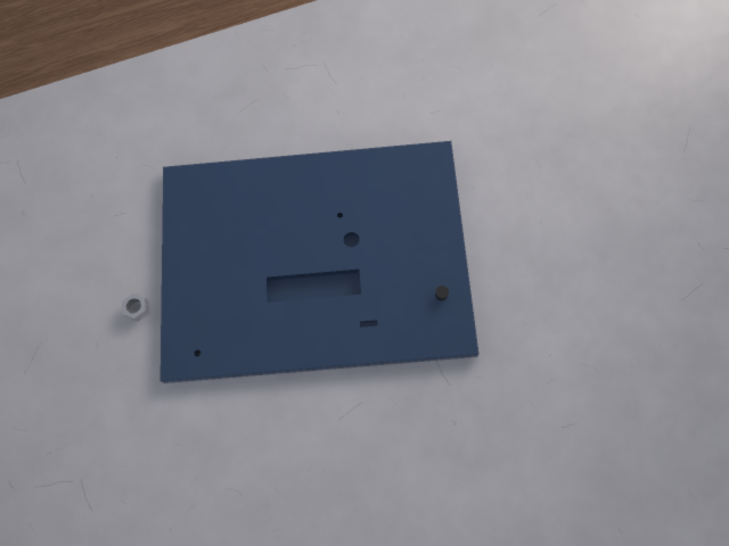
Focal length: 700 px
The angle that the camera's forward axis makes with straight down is 18 deg.
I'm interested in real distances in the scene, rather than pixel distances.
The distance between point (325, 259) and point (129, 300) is 140mm.
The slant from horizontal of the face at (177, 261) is 0 deg.
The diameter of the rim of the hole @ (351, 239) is 11mm.
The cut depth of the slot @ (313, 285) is 8mm.
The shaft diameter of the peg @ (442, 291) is 9mm.
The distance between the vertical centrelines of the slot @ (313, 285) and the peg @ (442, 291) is 89mm.
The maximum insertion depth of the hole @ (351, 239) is 6mm.
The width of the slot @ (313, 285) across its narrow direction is 18mm.
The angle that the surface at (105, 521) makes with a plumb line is 90 deg.
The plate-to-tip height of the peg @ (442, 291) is 7mm.
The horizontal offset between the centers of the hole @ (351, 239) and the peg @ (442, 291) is 75mm.
